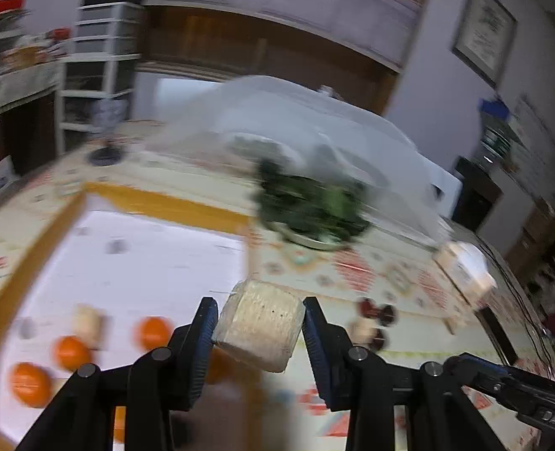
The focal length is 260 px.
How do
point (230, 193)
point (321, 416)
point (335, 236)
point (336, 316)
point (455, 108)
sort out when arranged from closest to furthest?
point (321, 416) → point (336, 316) → point (335, 236) → point (230, 193) → point (455, 108)

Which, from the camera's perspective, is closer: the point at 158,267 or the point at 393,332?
the point at 158,267

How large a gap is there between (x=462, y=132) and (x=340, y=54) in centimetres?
96.0

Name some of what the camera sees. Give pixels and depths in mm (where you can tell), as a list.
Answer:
- mesh food cover [304,119]
- tissue pack [463,267]: 430 mm
- pale beige chunk [262,330]: 98 mm
- yellow-rimmed white tray [161,200]: 300 mm

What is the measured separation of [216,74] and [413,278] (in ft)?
4.663

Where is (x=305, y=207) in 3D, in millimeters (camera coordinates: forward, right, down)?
(356, 38, -24)

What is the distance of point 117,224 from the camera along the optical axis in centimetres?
28.5

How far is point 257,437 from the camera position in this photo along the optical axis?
0.158 meters

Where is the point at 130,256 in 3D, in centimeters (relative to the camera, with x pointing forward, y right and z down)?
(25.7, -16.5, 3.4)

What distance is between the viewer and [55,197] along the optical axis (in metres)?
0.280

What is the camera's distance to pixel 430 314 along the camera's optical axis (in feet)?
1.157

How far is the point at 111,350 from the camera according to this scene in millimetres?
169

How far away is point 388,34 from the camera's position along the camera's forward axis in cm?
105.2

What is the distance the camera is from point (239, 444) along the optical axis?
14.8cm

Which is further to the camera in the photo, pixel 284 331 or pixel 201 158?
pixel 201 158

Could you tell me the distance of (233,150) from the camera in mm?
498

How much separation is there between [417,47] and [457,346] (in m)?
1.514

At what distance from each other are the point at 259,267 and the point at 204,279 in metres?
0.075
